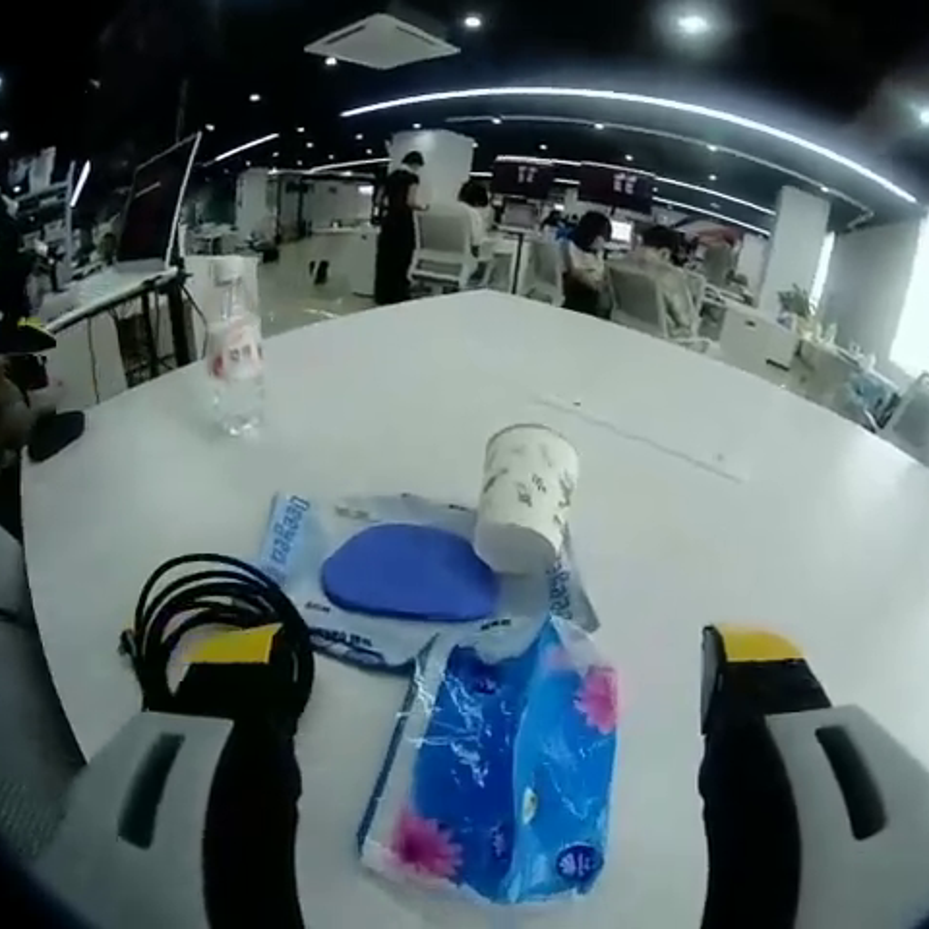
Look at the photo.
Input: After an up-down flip of the picture, where would the bottle at (233, 349) sit relative to the paper cup at (531, 479): right or left?
Output: left
Input: If a cloth is pulled across the picture starting from the right edge, which gets covered first: the bottle at (233, 349) or the paper cup at (531, 479)?
Output: the paper cup
